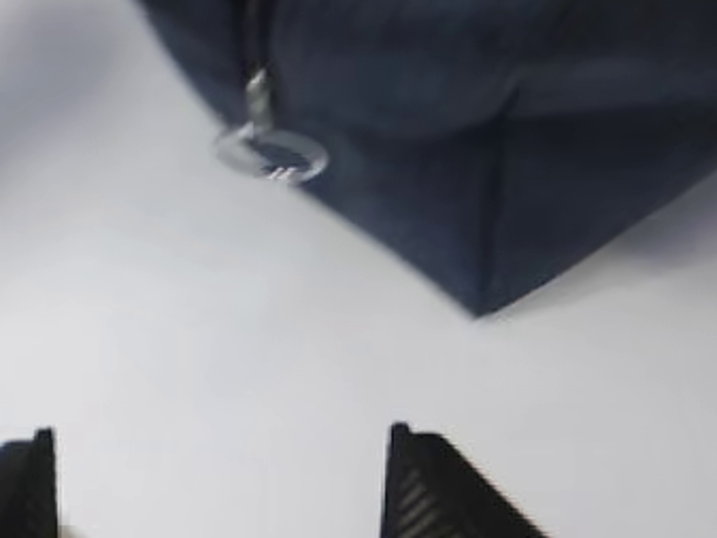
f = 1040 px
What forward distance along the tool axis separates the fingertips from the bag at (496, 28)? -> approx. 0.081 meters
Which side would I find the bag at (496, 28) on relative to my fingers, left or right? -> right
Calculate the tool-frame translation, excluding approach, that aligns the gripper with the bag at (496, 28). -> 0.051 meters to the right and 0.038 meters up
